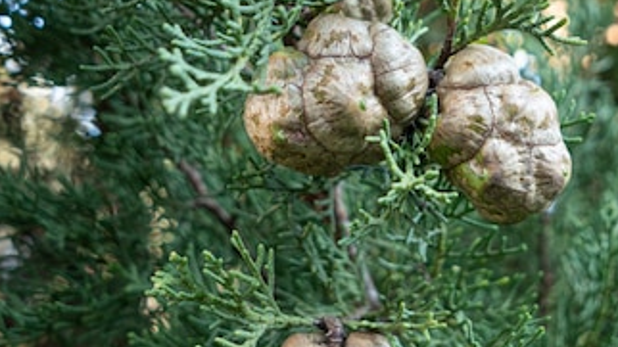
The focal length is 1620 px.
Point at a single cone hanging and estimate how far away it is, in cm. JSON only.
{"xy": [336, 94], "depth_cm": 27.0}
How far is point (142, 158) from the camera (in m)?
0.385
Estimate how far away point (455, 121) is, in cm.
27.7
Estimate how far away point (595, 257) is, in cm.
39.1
